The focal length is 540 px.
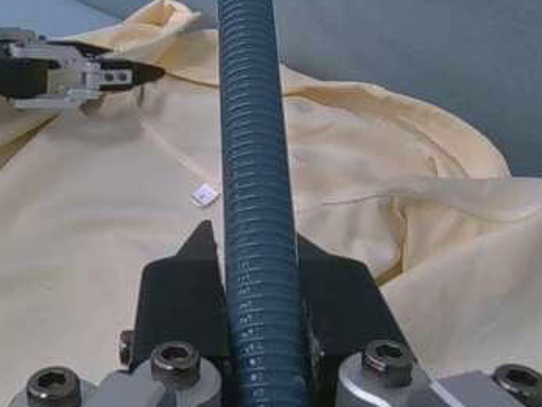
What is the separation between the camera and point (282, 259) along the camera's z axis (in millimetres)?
121

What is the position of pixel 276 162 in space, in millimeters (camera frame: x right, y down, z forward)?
(1, -10, 136)

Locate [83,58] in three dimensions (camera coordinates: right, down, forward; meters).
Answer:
(-0.122, -0.095, 0.339)

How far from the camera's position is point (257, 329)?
0.110 m

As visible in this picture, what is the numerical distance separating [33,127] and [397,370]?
12.77 inches

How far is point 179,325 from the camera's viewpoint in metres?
0.105

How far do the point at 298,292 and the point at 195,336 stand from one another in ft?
0.088

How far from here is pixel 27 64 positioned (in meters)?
0.311

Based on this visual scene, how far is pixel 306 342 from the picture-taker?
0.111m

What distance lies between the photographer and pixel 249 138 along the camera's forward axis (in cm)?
13.9

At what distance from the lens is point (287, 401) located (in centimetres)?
10.3

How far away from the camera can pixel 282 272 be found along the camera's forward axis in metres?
0.119

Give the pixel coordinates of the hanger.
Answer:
(239, 69)
